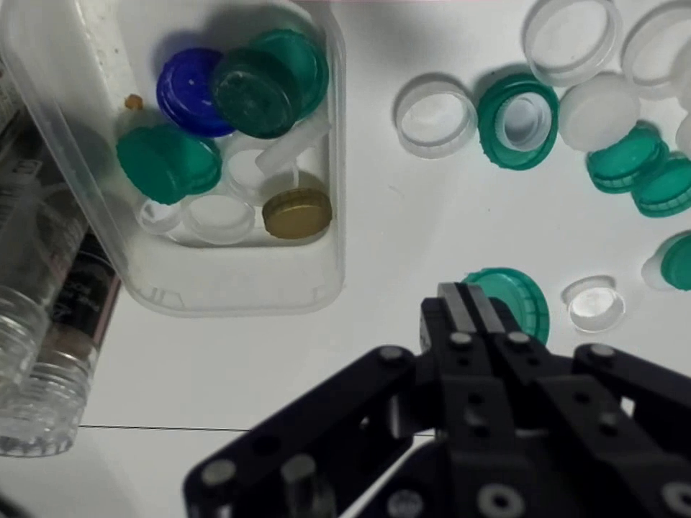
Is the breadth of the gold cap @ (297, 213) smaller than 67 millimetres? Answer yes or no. Yes
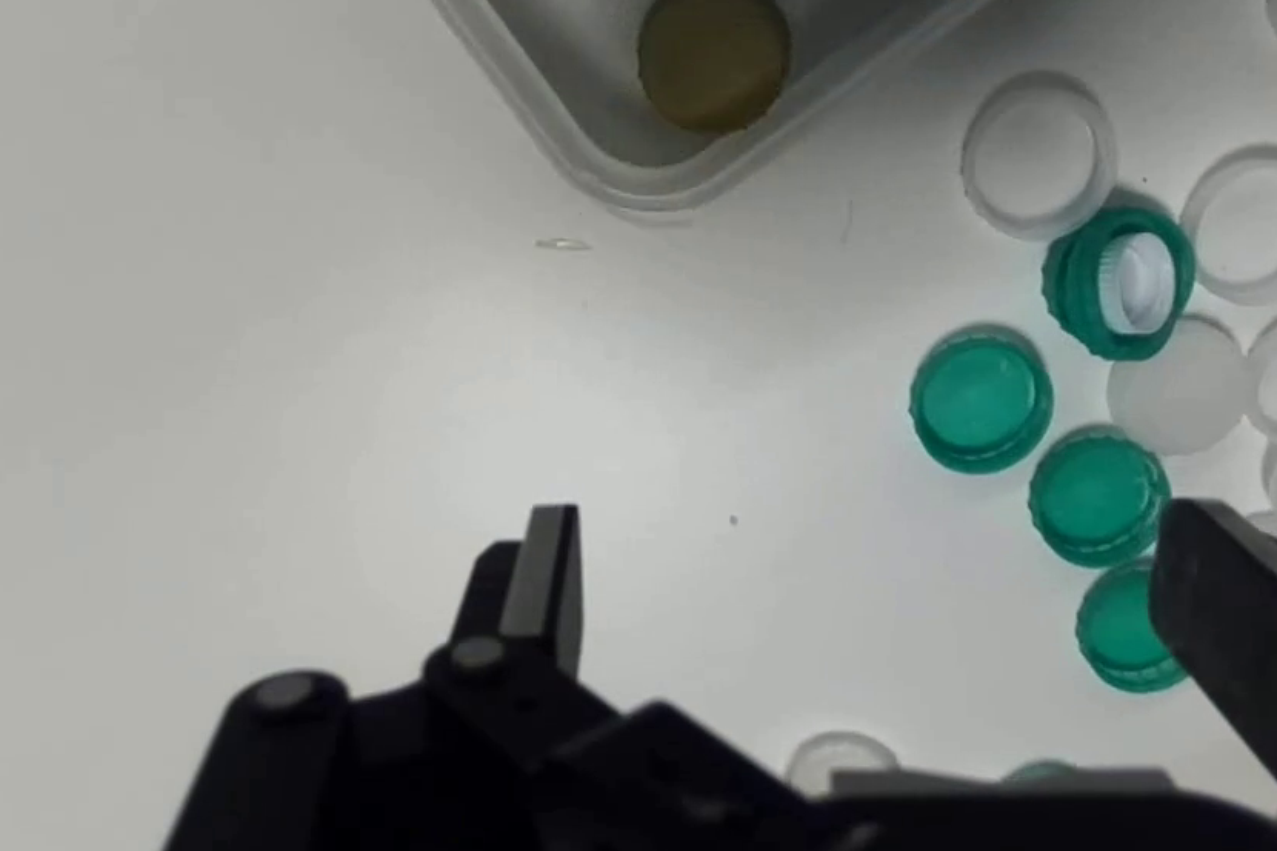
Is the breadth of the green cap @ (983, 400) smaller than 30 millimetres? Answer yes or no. No
